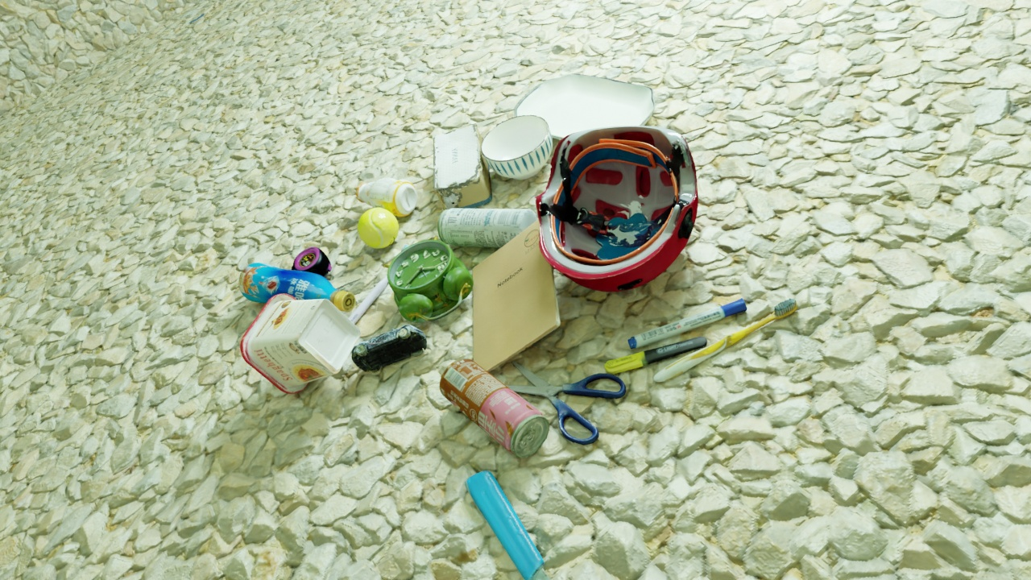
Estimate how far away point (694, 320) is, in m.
0.88
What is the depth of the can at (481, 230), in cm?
110.6
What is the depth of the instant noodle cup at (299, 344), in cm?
100.3
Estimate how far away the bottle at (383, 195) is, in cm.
124.9
